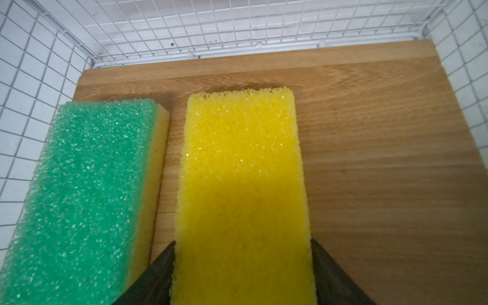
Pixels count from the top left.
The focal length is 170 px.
To line up with the green sponge at pixel <89, 184>, the gripper must shift left.
The bottom board at pixel <382, 158> lies ahead of the gripper tips, along the gripper axis, by 0.032 m.
For pointing at the yellow sponge at pixel <242, 171>, the required shift in the wrist image is up.
The side offset from the fingertips to the bottom board at pixel <382, 158> works out to 0.090 m right.
